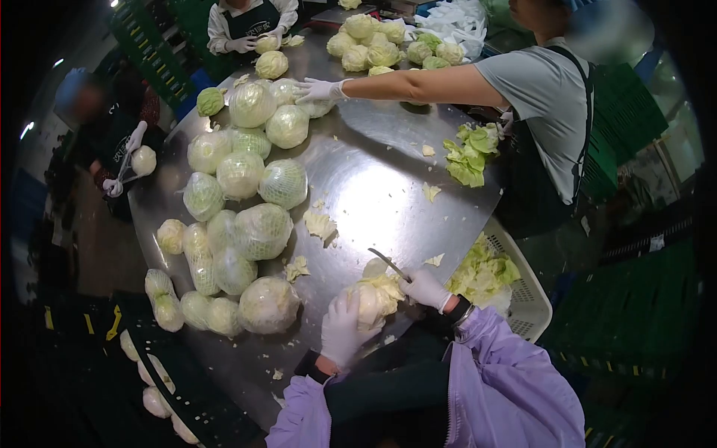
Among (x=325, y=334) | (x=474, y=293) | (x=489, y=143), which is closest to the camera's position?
(x=325, y=334)

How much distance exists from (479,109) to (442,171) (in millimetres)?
281

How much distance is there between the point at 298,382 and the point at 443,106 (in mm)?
906

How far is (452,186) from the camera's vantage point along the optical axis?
24.13 inches

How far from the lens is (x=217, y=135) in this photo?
50.3 cm

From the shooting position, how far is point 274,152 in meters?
0.677

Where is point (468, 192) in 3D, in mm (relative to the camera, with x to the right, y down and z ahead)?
(308, -83, 607)

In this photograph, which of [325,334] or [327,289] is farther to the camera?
[327,289]

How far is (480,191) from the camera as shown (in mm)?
607

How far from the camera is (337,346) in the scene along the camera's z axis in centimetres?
38.1

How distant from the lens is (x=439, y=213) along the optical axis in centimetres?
59.6

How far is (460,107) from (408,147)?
0.992 ft

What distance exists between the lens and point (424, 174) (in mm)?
629

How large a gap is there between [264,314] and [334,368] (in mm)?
183

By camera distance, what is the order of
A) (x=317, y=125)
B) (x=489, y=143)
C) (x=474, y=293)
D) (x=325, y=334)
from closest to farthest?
(x=325, y=334) < (x=489, y=143) < (x=317, y=125) < (x=474, y=293)

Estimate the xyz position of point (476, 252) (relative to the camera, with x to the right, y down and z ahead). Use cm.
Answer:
(48.5, 13.5, 87.9)

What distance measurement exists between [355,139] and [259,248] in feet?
1.405

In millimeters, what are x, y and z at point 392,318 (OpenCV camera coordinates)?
(75, 237, 521)

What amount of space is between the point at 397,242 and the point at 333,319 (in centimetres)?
26.5

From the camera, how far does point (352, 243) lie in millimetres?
589

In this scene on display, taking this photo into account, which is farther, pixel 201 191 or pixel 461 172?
pixel 461 172

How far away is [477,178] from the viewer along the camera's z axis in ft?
1.998
